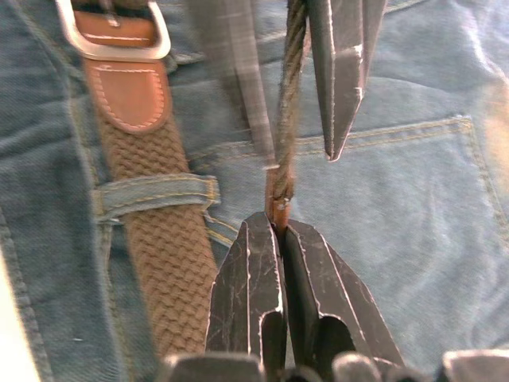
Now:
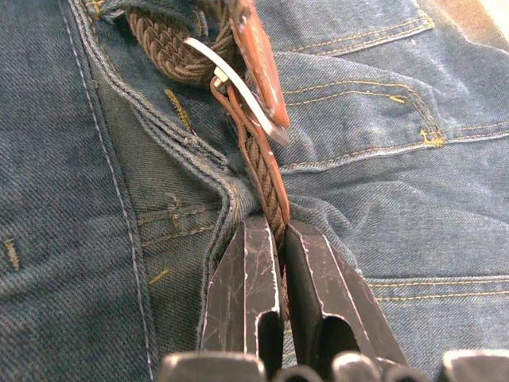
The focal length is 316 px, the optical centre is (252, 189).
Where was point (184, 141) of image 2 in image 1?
moved
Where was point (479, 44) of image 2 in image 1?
out of view
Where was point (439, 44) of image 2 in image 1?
out of view
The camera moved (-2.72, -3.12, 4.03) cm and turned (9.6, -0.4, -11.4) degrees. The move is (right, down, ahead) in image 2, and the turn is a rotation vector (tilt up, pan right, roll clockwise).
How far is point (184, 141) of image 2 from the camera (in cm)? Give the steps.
Same point in image 1: it moved, so can't triangulate
Estimated depth ≈ 10.8 cm
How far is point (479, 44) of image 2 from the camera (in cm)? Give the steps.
Same point in image 1: out of view, so can't triangulate
Estimated depth ≈ 22.4 cm
